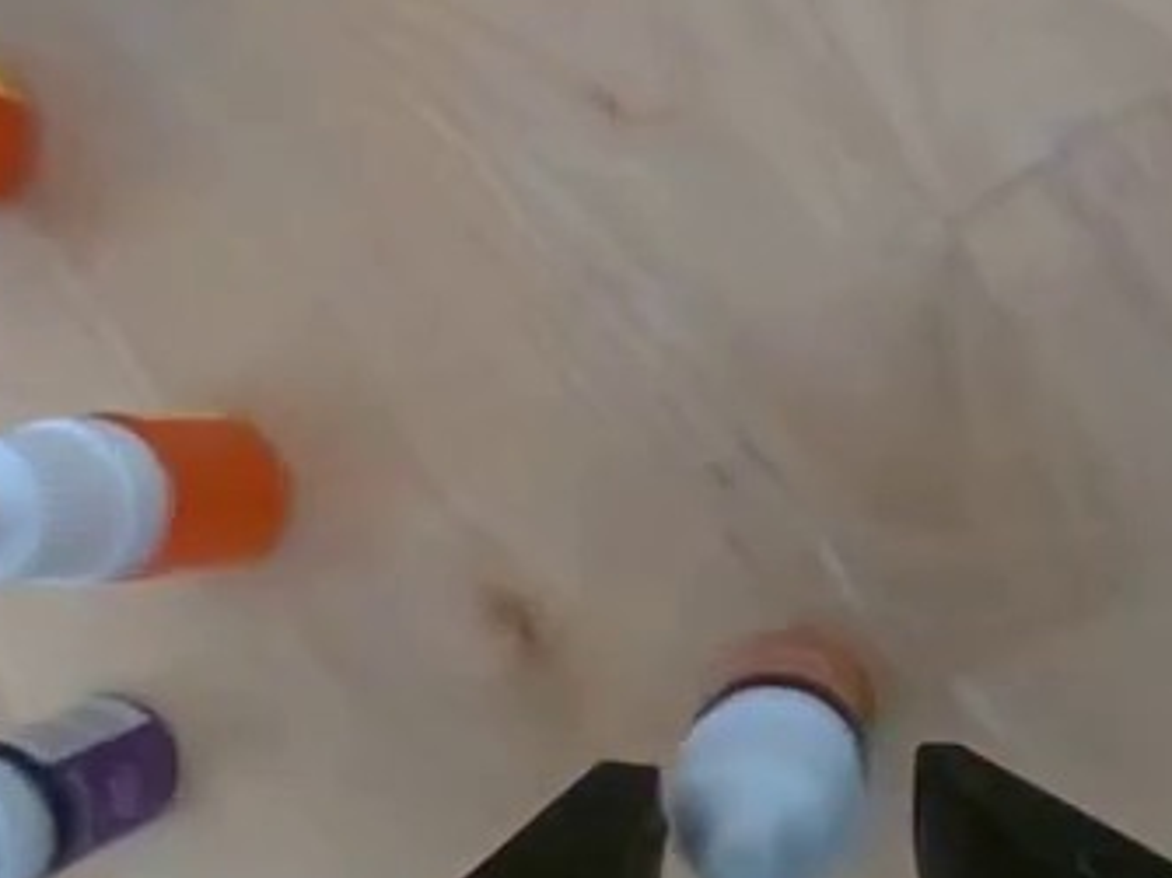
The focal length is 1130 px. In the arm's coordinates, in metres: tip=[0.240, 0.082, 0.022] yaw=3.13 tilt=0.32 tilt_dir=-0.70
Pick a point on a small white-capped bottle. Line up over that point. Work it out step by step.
Small white-capped bottle: pixel (764, 785)
Spot straight below the gripper: (792, 783)
Offset right in the picture ≈ -0.001 m
Offset up in the picture ≈ 0.002 m
Picture right, in the arm's axes = (cos(yaw), sin(yaw)) = (cos(3.13), sin(3.13)) = (-1.000, 0.012)
Picture up, in the arm's axes = (-sin(yaw), cos(yaw)) = (-0.012, -1.000)
Move = offset right × picture right + offset up × picture up = -0.001 × (-1.000, 0.012) + 0.002 × (-0.012, -1.000) = (0.001, -0.002) m
New position = tip + move = (0.240, 0.082) + (0.001, -0.002) = (0.241, 0.080) m
Distance to move = √(0.001² + (-0.002)²) = 0.002 m
Lined up to begin with (within 0.02 m)? 0.002 < 0.02, so yes
